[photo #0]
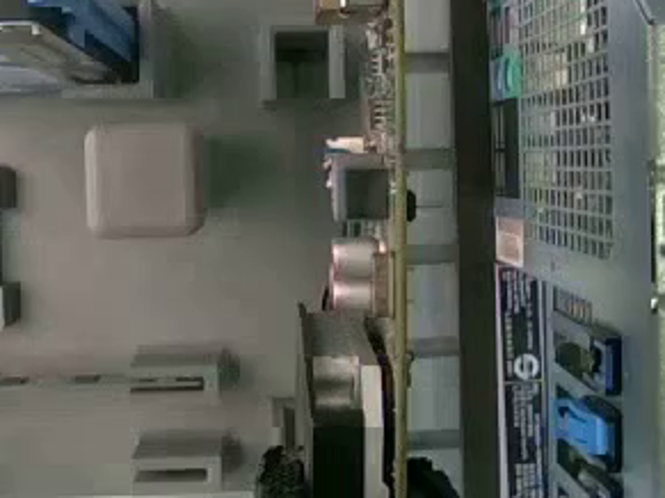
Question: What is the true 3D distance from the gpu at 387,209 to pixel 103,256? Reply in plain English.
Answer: The distance is about 6.2 inches.

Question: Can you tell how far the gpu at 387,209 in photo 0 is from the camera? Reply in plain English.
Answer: Approximately 5.8 inches.

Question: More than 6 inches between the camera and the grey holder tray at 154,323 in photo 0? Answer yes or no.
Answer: Yes.

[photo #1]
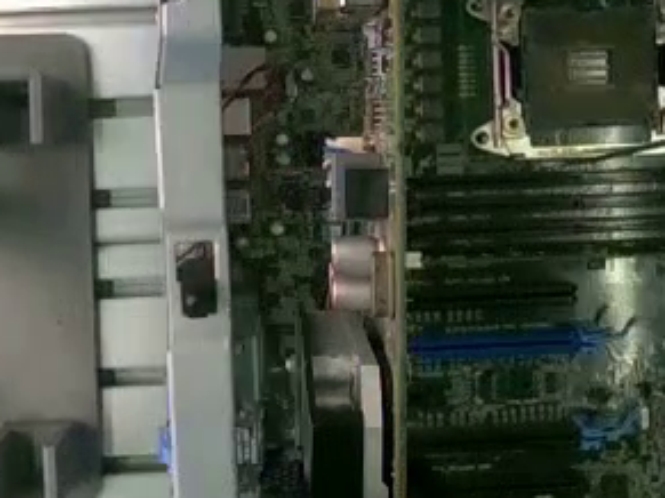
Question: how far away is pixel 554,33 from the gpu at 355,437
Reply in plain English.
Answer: Straight line: 11.3 inches.

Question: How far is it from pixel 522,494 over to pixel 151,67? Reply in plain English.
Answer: Around 9.7 inches.

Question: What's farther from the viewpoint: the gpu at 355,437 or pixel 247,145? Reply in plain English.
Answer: Pixel 247,145 is further.

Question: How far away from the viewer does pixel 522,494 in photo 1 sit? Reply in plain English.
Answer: 15.6 inches from the camera.

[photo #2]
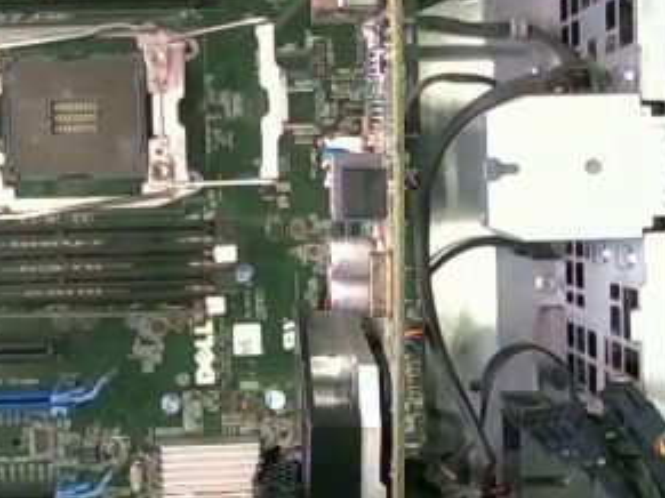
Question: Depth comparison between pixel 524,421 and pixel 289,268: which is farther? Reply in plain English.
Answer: My answer is pixel 289,268.

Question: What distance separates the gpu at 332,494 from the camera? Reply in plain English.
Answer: Roughly 5.2 inches from the viewpoint.

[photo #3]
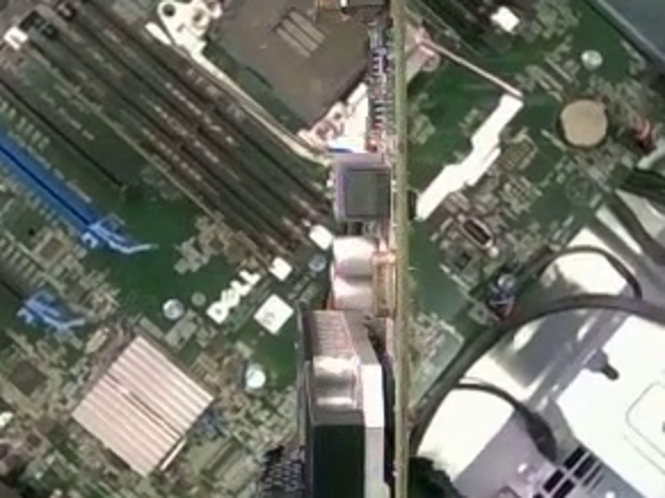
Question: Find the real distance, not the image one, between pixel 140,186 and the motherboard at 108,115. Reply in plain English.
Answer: About 1.6 inches, straight-line.

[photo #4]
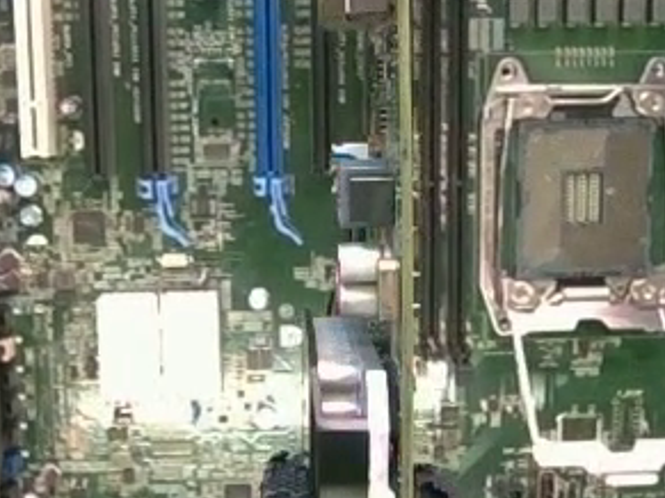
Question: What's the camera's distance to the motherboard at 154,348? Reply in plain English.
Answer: 13.1 inches or so.

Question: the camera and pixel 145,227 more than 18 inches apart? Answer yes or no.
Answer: No.

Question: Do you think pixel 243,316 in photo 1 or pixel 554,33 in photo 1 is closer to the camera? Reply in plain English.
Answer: Pixel 243,316 in photo 1 is the nearer one.

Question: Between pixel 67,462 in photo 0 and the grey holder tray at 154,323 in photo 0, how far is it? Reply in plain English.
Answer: I get 2.1 inches.

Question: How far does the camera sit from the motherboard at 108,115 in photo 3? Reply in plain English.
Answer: About 13.4 inches from the camera.

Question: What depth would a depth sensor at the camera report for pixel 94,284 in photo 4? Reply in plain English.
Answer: 13.1 inches, roughly.

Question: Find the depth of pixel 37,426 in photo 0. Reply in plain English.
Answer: I'd estimate 11.3 inches.

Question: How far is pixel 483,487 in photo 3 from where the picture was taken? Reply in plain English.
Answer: That's 15.9 inches.

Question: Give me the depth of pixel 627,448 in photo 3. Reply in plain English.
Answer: That's 12.1 inches.

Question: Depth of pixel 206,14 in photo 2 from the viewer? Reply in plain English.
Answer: I'd estimate 14.5 inches.

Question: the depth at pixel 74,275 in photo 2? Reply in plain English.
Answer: 14.6 inches.

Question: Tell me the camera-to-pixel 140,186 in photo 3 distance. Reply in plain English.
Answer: Maybe 14.6 inches.

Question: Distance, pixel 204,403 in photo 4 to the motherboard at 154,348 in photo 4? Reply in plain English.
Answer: Somewhere around 1.1 inches.

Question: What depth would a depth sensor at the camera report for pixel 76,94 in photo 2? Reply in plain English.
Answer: About 14.4 inches.

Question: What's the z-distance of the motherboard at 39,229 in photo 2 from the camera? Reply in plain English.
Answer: Roughly 14.5 inches from the viewpoint.

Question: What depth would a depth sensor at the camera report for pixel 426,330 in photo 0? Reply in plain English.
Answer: Looks like 11.7 inches.

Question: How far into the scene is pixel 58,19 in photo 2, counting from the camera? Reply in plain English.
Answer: 14.4 inches or so.

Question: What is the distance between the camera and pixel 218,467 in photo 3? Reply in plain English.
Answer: Somewhere near 15.0 inches.

